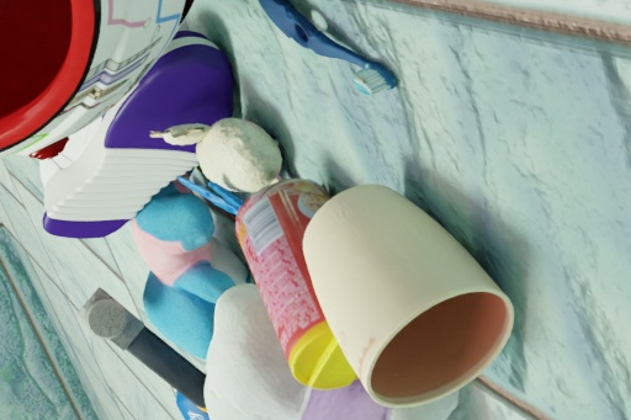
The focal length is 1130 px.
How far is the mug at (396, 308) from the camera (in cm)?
61.5
